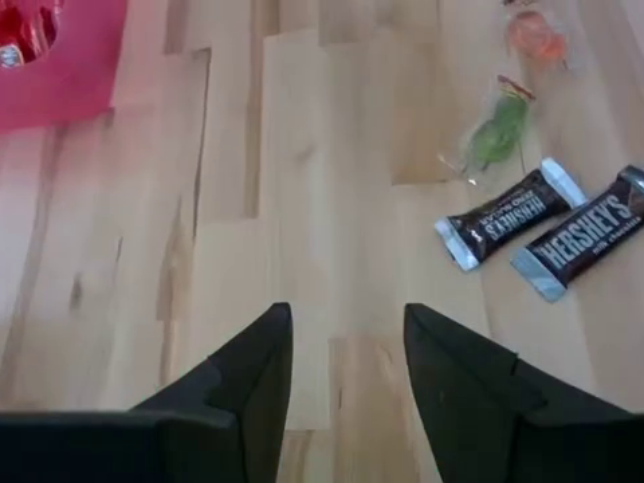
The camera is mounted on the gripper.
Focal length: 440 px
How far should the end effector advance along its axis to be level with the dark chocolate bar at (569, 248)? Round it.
12 centimetres
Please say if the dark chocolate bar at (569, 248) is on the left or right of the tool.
right
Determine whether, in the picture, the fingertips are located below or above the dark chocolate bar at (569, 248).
below
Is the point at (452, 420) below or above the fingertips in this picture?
below
